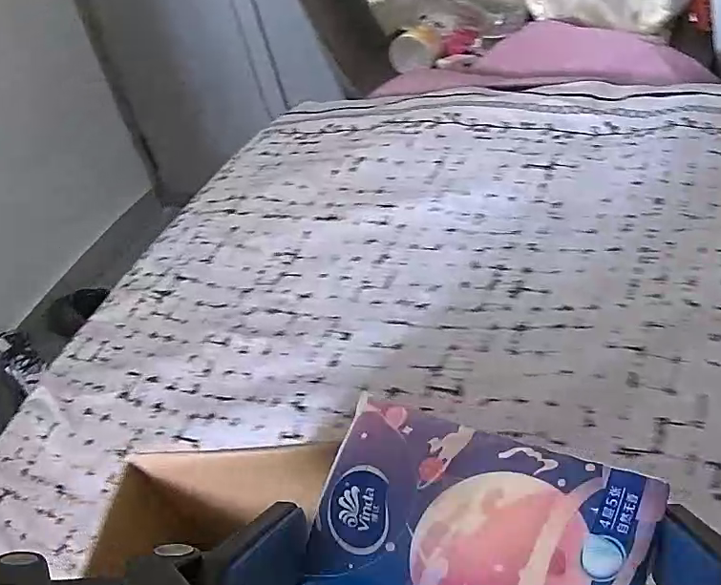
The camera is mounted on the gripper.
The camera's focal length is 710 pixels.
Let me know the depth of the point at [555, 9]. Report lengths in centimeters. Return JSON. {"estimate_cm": 78.5}
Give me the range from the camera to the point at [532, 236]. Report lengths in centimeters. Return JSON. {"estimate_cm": 50.6}
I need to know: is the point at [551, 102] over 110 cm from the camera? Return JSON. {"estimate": false}
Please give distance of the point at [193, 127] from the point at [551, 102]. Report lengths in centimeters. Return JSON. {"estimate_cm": 118.5}
